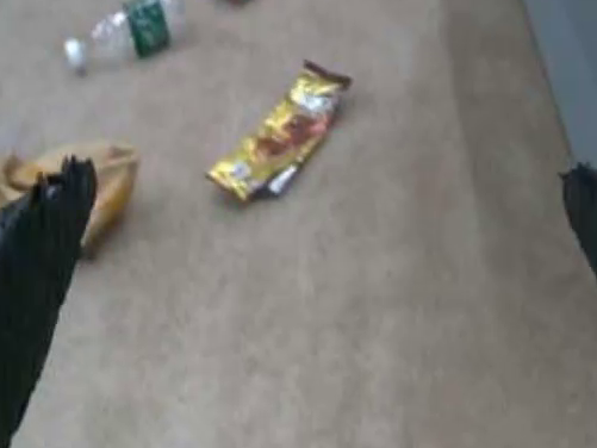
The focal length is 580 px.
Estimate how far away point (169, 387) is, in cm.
51.9
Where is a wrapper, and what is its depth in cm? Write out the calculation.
Pixel: (281, 132)
Opposite edges: (233, 196), (341, 74)
Apparent span = sqrt((341 - 233)**2 + (196 - 74)**2) = 163 px
Actual span ~ 20.0 cm
Distance from the camera = focal length * actual span / apparent span = 580 * 20.0 / 163 = 71.2 cm
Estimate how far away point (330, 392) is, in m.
0.500
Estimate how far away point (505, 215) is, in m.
0.605
